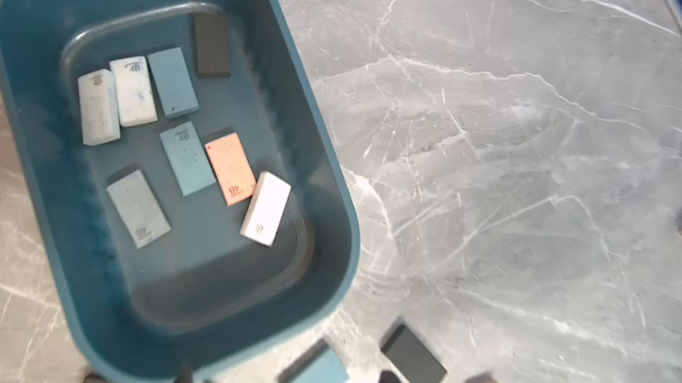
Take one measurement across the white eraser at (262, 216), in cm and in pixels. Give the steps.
Physical size: about 4.4 cm
Edge pixels: (254, 240), (277, 177)
Size in the image = sqrt((277 - 254)^2 + (240 - 177)^2) = 67 px
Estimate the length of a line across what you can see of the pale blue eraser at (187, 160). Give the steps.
Physical size: about 4.4 cm
Edge pixels: (174, 128), (200, 189)
Size in the image = sqrt((200 - 174)^2 + (189 - 128)^2) = 66 px
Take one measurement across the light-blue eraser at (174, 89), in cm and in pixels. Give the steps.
Physical size: about 4.7 cm
Edge pixels: (163, 50), (182, 114)
Size in the image = sqrt((182 - 163)^2 + (114 - 50)^2) = 67 px
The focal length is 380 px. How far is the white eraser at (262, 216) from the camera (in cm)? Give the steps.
Distance = focal length * physical size / size in the image = 380 * 4.4 / 67 = 25.0 cm
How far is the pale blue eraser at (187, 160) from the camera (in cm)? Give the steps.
Distance = focal length * physical size / size in the image = 380 * 4.4 / 66 = 25.3 cm
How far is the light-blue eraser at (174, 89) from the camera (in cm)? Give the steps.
Distance = focal length * physical size / size in the image = 380 * 4.7 / 67 = 26.7 cm
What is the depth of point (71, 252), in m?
0.21
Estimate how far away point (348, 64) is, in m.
0.32
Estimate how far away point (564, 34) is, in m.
0.36
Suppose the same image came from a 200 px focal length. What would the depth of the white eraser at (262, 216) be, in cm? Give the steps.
Distance = focal length * physical size / size in the image = 200 * 4.4 / 67 = 13.1 cm
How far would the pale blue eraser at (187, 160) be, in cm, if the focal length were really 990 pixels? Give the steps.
Distance = focal length * physical size / size in the image = 990 * 4.4 / 66 = 66.0 cm
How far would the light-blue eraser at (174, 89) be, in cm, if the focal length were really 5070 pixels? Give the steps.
Distance = focal length * physical size / size in the image = 5070 * 4.7 / 67 = 355.7 cm
